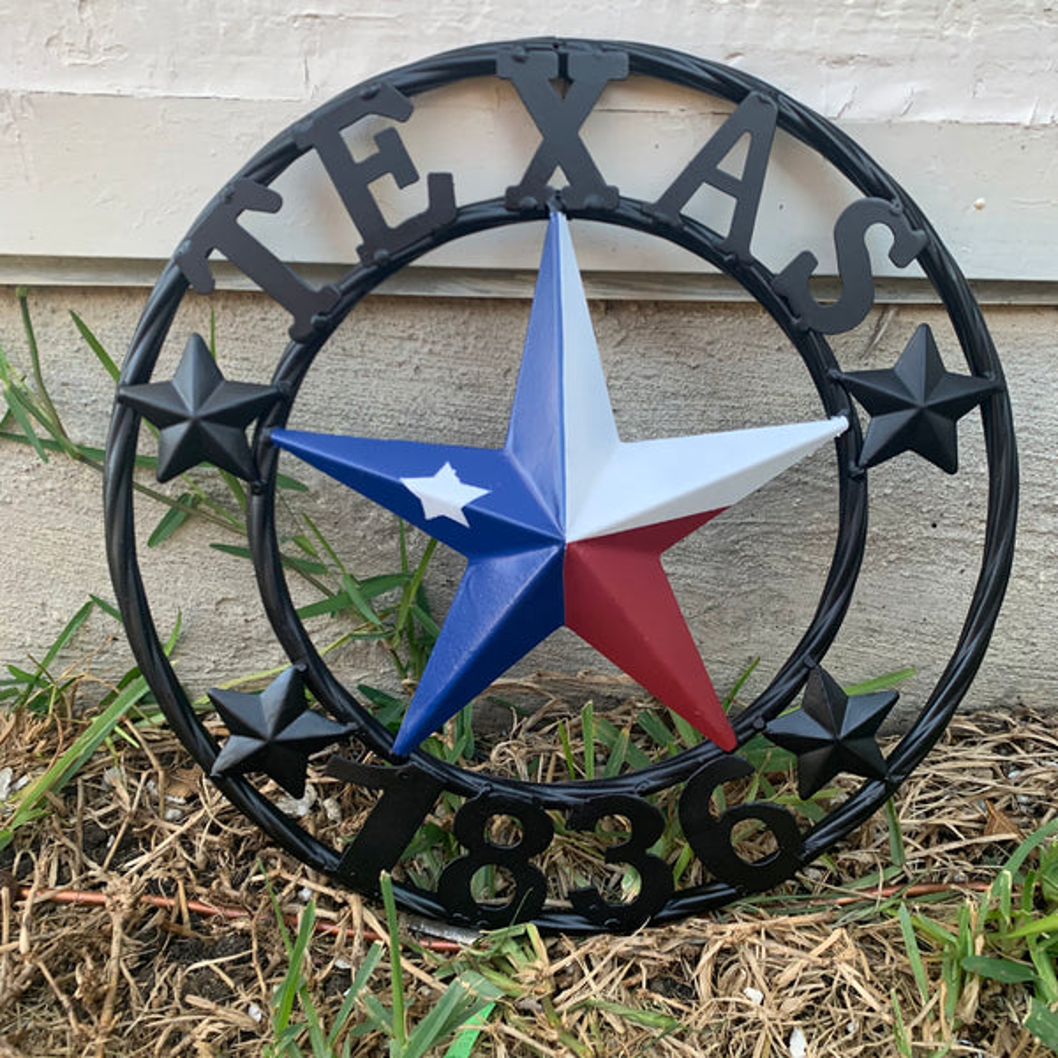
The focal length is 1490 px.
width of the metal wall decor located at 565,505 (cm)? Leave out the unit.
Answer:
30.8
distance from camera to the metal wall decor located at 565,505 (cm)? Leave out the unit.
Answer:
48.9
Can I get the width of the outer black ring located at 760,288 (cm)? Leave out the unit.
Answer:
30.5
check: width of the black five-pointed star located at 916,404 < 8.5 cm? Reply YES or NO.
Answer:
YES
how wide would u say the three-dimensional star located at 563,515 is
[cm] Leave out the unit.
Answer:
18.6
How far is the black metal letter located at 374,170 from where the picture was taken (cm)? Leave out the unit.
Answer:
49.9
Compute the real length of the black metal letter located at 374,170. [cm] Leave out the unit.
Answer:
5.1
